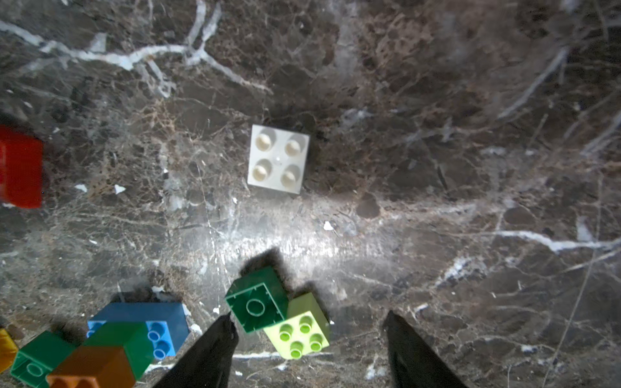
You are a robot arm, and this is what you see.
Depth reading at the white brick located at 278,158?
Around 4.8 inches.
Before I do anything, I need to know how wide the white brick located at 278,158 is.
Around 1.3 inches.
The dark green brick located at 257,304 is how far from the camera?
Around 6.1 inches.
